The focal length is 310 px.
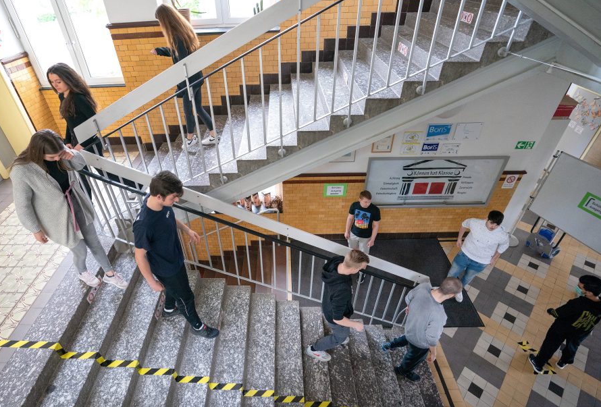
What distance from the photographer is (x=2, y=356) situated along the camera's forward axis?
93.2 inches

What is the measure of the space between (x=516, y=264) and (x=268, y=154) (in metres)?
4.64

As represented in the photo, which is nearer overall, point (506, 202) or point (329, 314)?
point (329, 314)

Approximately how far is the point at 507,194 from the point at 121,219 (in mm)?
5472

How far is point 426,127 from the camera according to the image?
4.42 meters

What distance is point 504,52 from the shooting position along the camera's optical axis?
2486 mm

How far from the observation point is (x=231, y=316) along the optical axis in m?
3.01

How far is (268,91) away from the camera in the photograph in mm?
4134

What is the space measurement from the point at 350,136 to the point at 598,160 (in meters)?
5.23

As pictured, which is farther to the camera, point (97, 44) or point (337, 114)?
point (97, 44)

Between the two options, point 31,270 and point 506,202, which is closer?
point 31,270

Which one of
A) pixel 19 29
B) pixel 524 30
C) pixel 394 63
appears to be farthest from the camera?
pixel 19 29

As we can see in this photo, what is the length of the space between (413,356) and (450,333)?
139cm

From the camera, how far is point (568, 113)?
173 inches

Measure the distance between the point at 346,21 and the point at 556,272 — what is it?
4903 mm

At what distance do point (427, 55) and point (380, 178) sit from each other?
237cm

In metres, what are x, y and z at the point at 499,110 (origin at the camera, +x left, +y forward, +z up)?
(-2.70, 4.31, 1.26)

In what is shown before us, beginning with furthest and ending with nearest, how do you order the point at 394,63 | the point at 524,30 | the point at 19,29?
the point at 19,29
the point at 394,63
the point at 524,30

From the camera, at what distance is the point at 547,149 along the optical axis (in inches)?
186

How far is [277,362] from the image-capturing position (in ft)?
9.60

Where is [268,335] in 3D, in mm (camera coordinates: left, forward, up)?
(309, 2995, -1263)

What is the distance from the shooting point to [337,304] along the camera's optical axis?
2.56 meters

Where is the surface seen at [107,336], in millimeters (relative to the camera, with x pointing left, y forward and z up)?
(1497, 2397, -1029)
